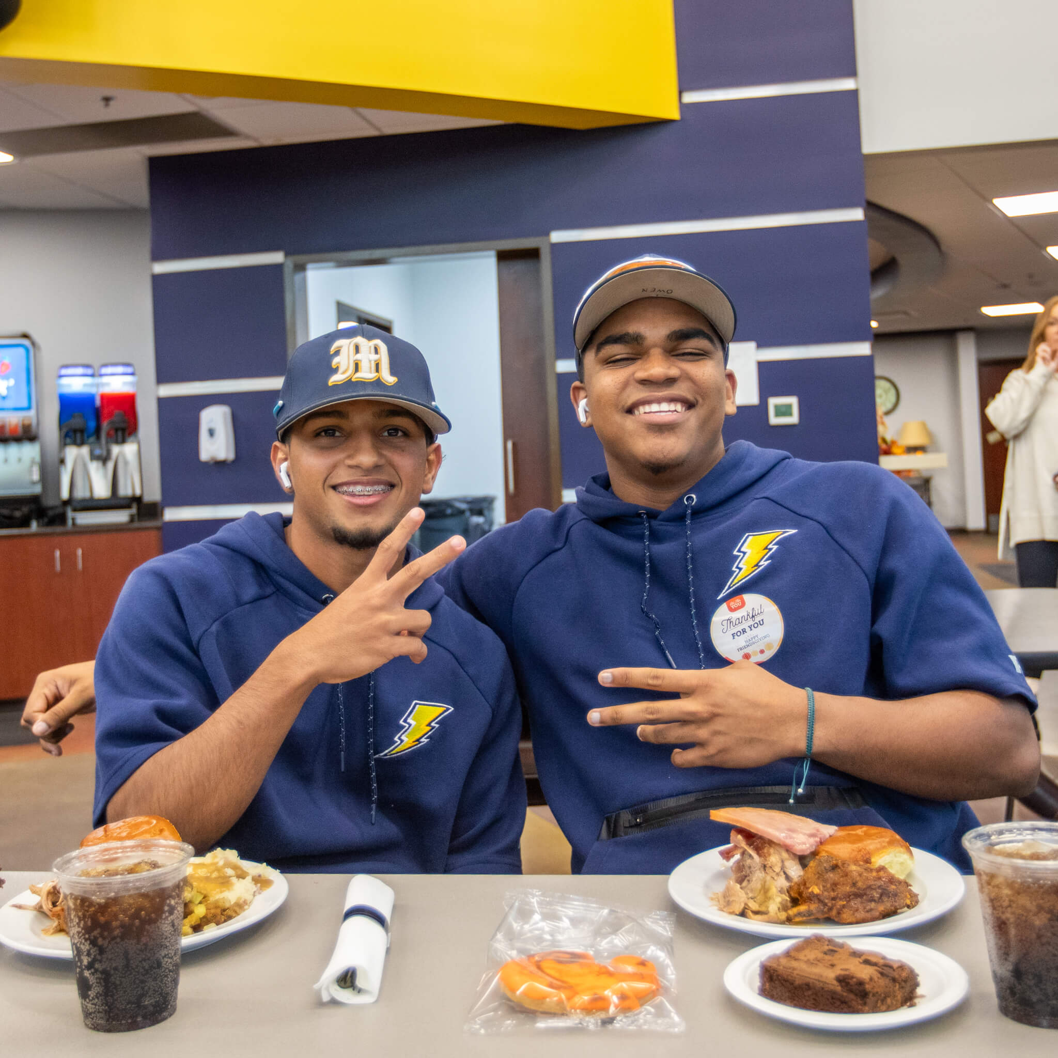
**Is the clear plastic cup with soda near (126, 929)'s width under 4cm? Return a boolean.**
False

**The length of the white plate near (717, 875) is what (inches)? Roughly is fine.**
Somewhere around 9in.

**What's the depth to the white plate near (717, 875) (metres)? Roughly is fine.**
The depth is 1.23m.

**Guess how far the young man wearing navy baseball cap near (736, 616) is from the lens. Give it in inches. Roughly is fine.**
About 62in.

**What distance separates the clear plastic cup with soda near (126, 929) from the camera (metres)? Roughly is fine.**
I'd say 1.03m.

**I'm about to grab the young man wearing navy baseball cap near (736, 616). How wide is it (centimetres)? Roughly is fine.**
I'd put it at 49cm.

